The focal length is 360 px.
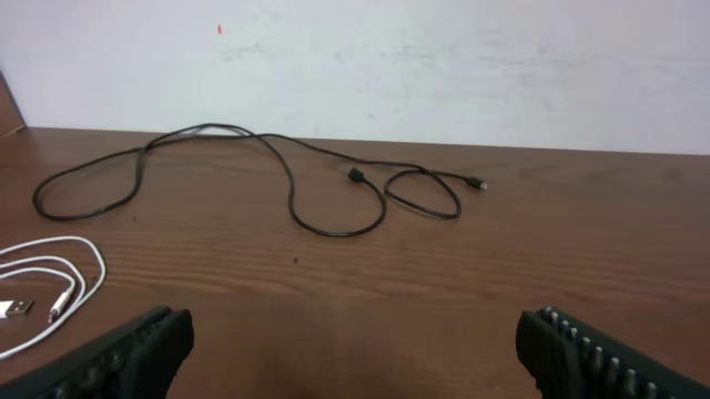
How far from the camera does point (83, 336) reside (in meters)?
0.273

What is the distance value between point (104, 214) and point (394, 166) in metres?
0.371

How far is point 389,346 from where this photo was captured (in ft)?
0.916

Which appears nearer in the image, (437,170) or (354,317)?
(354,317)

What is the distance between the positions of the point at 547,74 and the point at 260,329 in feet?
1.809

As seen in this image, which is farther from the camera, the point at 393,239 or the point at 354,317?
the point at 393,239

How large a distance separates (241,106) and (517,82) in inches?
17.44

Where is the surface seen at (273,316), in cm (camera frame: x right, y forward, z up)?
(-7.0, 29.8, -9.7)

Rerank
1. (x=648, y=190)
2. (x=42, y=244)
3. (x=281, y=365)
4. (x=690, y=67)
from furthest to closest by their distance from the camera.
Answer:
1. (x=690, y=67)
2. (x=648, y=190)
3. (x=42, y=244)
4. (x=281, y=365)

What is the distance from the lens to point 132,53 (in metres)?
0.544

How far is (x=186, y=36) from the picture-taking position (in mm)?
532

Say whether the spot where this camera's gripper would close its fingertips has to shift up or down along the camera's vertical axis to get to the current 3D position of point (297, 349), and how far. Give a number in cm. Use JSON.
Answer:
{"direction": "down", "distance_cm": 8.0}

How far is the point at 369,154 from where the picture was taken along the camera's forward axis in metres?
0.568

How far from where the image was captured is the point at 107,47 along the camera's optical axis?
1.770 feet

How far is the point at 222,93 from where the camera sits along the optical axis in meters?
0.574

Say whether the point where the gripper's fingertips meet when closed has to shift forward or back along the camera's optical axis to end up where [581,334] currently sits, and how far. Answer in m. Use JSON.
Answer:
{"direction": "back", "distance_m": 0.020}

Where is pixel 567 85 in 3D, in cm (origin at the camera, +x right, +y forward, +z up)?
(33.3, 56.8, 18.1)

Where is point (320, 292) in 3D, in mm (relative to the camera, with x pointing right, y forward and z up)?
(-34, 323, -83)

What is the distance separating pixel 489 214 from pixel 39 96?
28.18 inches

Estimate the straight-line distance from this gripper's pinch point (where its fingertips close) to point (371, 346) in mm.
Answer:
200

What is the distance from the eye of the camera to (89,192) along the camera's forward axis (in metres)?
0.440

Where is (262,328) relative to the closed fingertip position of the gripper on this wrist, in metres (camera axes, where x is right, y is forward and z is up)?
(-0.075, 0.192, -0.069)

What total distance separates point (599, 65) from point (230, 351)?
0.637 metres

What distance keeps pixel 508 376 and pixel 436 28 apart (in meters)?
0.464

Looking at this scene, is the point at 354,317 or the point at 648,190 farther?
the point at 648,190

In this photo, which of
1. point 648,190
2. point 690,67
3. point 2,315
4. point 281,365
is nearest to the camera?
point 281,365

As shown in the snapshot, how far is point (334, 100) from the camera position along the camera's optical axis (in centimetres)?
57.9
